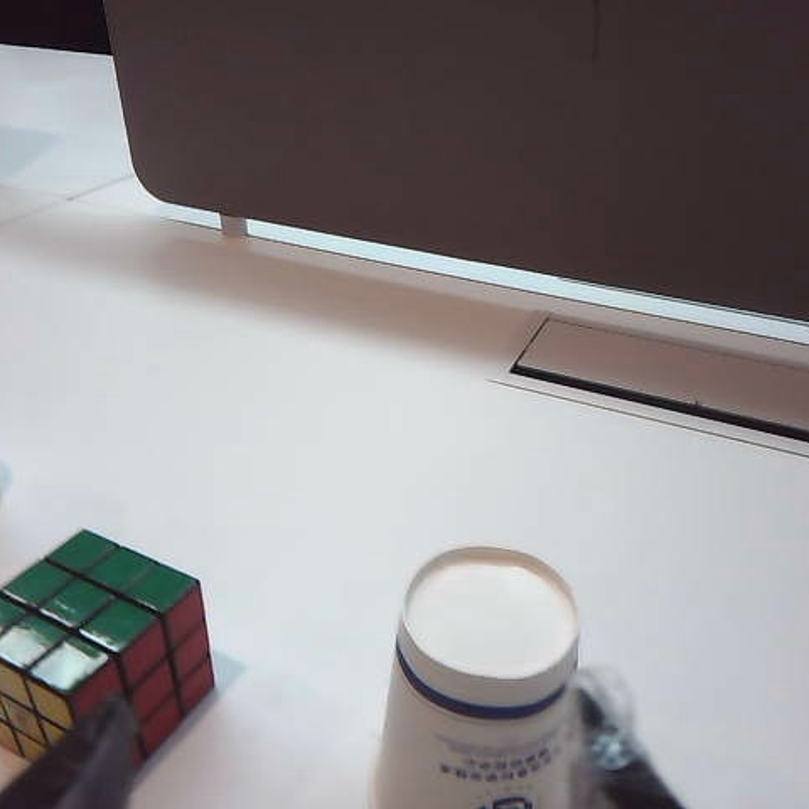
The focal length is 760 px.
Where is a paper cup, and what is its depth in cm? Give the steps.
Pixel: (477, 728)
Edge pixels: (391, 676), (566, 684)
Apparent size = sqrt((566 - 391)^2 + (684 - 676)^2) = 175 px
Real size ≈ 5.1 cm
Distance = focal length * real size / apparent size = 760 * 5.1 / 175 = 22.1 cm
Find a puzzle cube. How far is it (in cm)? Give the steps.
Pixel: (100, 622)
Edge pixels: (30, 568), (155, 748)
Apparent size = sqrt((155 - 30)^2 + (748 - 568)^2) = 219 px
Real size ≈ 7.7 cm
Distance = focal length * real size / apparent size = 760 * 7.7 / 219 = 26.7 cm
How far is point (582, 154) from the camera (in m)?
0.545
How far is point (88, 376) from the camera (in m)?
0.496
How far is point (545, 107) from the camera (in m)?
0.539
